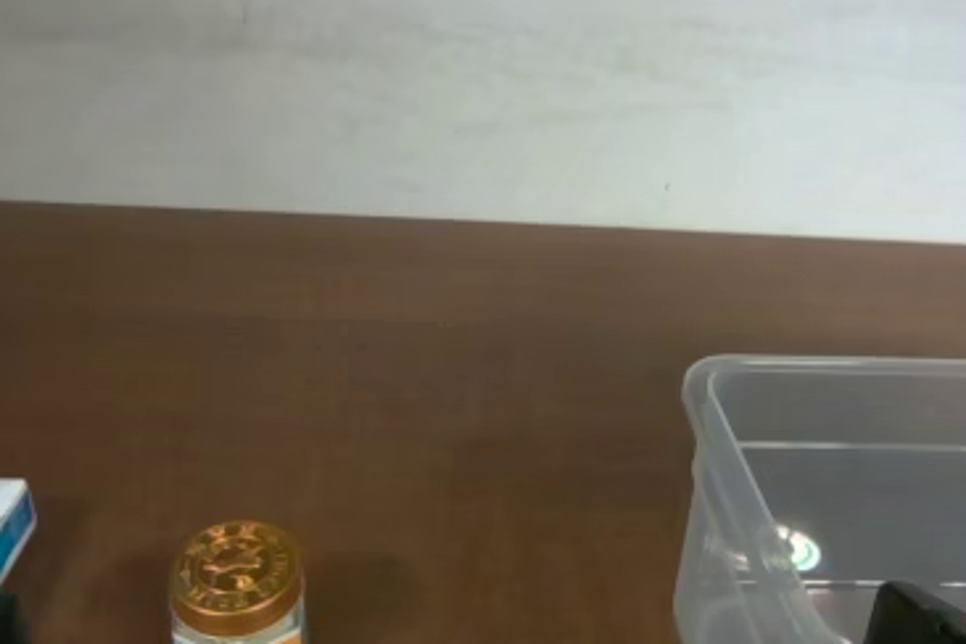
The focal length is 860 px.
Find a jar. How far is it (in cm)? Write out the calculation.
Location: (238, 621)
Edge pixels: (173, 621), (302, 616)
Size in the image = sqrt((302 - 173)**2 + (621 - 616)**2) = 129 px
Physical size ~ 3.8 cm
Distance = focal length * physical size / size in the image = 860 * 3.8 / 129 = 25.3 cm
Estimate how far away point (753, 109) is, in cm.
59.0
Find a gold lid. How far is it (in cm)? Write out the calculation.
Location: (238, 563)
Edge pixels: (172, 579), (302, 579)
Size in the image = 302 - 172 = 130 px
Physical size ~ 3.9 cm
Distance = focal length * physical size / size in the image = 860 * 3.9 / 130 = 25.8 cm
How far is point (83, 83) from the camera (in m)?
0.590
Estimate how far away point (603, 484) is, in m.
0.381
